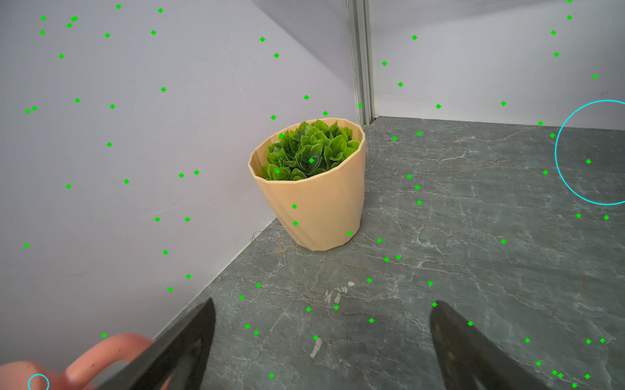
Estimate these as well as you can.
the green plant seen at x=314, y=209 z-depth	22.9 cm.
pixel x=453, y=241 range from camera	26.0 cm.
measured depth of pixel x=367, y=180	38.3 cm.
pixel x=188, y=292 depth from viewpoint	32.4 cm.
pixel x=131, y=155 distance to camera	24.6 cm.
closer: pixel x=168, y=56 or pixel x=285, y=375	Pixel x=285, y=375.
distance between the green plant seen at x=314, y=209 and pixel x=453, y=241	17.2 cm.
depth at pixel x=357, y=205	26.5 cm.
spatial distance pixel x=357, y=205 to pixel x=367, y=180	12.8 cm.
